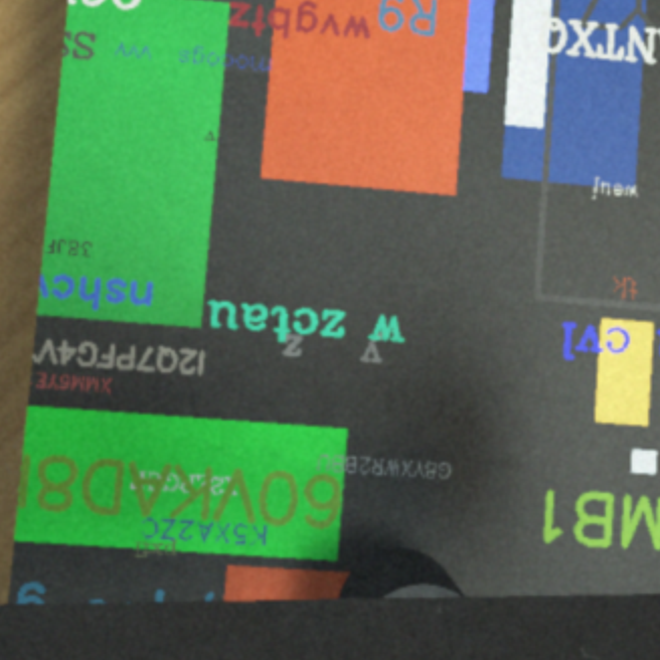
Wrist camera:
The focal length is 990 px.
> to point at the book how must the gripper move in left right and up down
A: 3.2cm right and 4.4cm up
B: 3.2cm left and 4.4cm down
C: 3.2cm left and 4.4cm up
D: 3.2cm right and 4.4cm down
A
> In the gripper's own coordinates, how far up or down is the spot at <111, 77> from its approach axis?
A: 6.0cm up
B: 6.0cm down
A
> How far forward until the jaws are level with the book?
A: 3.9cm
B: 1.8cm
A
